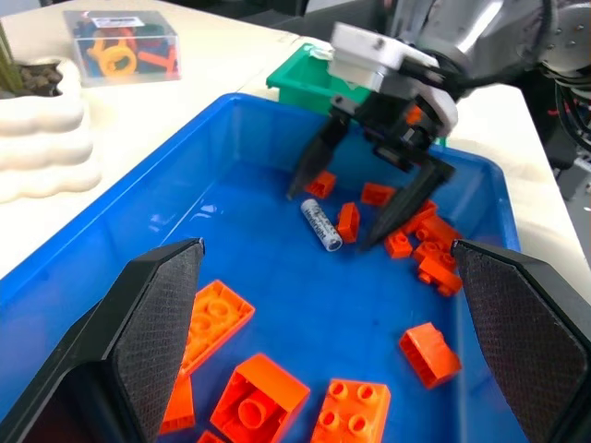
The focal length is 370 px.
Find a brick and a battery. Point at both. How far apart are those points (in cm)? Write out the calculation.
Brick: at (348, 222), depth ≈ 27.0 cm
Battery: at (320, 224), depth ≈ 26.6 cm
Gap in the image plane ≈ 2.1 cm
Depth gap = 27.0 − 26.6 = 0.4 cm
Distance = √(gap in the image plane² + depth gap²) = √(2.1² + 0.4²) = 2.1 cm
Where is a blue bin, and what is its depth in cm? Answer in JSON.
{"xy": [232, 121], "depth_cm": 31.2}
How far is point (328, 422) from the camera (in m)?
0.166
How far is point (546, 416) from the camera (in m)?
0.064
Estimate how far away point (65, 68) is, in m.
0.276
